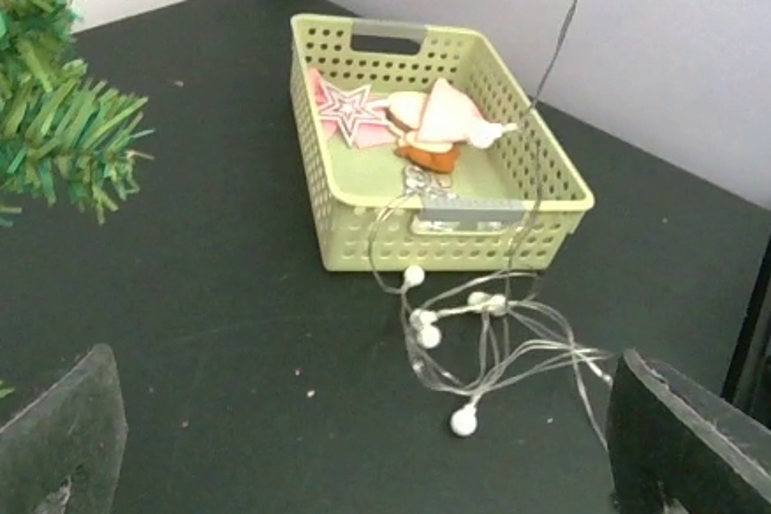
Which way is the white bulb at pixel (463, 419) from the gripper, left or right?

right

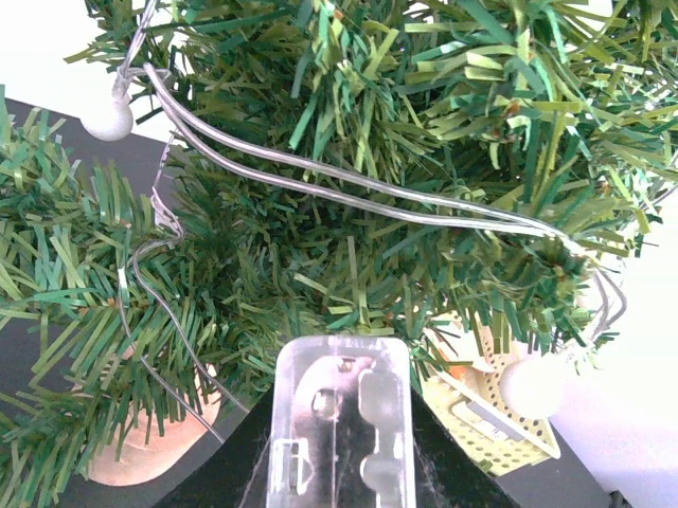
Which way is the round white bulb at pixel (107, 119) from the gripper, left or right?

left

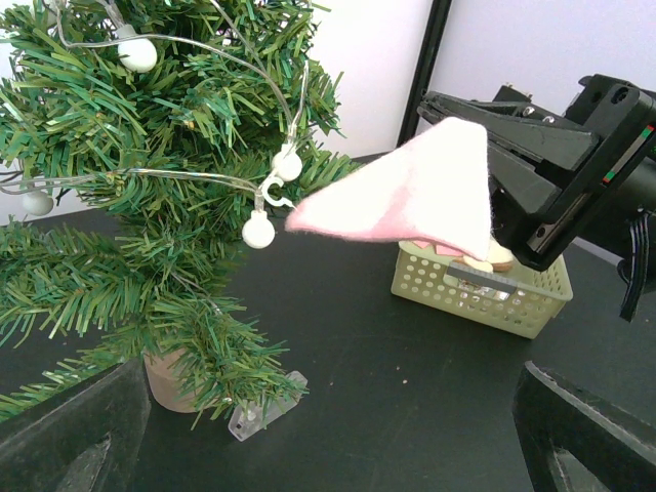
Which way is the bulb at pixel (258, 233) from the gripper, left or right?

left

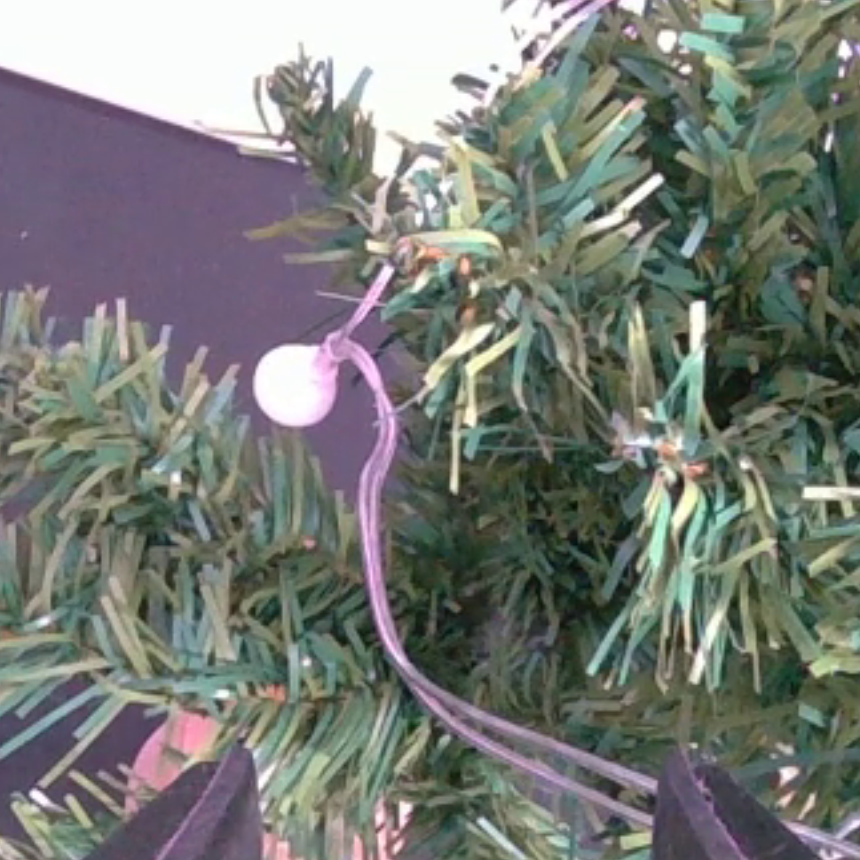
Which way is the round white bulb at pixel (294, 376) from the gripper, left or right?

left

